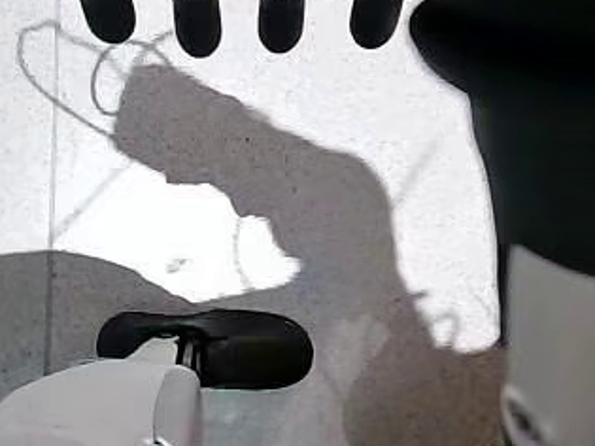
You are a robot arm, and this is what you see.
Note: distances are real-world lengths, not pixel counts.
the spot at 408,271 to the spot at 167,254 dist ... 22 centimetres
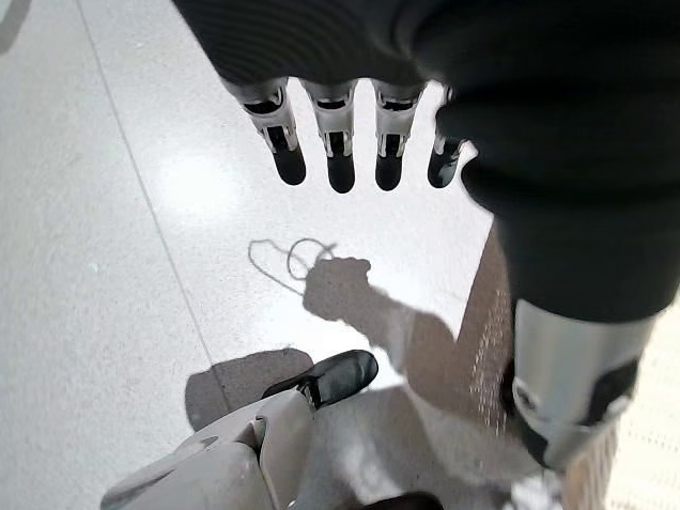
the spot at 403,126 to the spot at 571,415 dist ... 13 centimetres
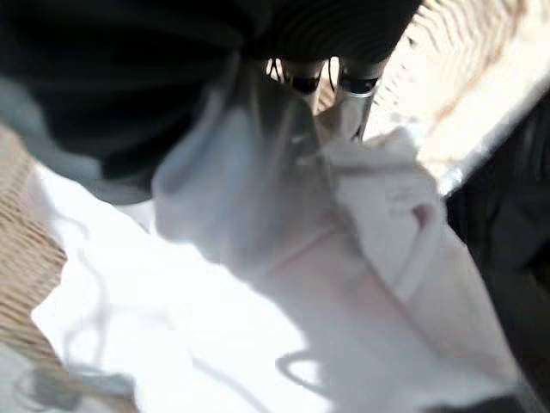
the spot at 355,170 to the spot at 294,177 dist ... 3 centimetres
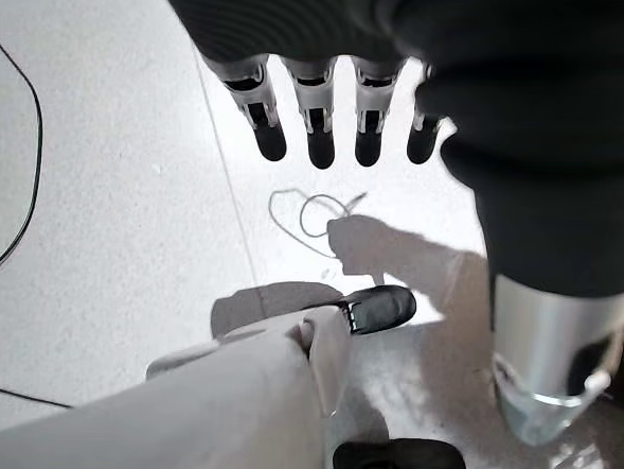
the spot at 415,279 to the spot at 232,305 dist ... 29 centimetres
